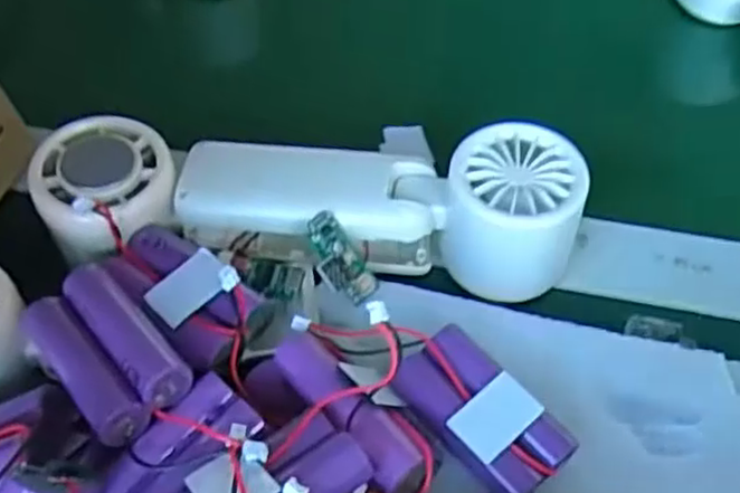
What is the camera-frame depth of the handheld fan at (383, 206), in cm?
32.7
